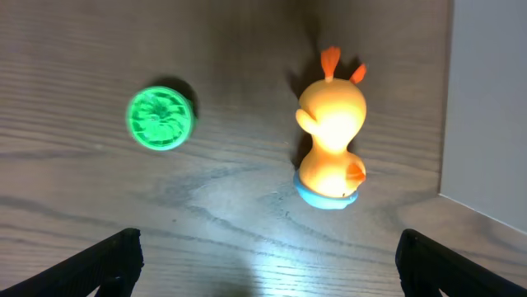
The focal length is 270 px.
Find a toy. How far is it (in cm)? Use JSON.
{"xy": [330, 176], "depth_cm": 20.2}
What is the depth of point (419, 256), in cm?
8.1
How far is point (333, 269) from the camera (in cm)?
26.5
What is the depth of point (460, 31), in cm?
22.9
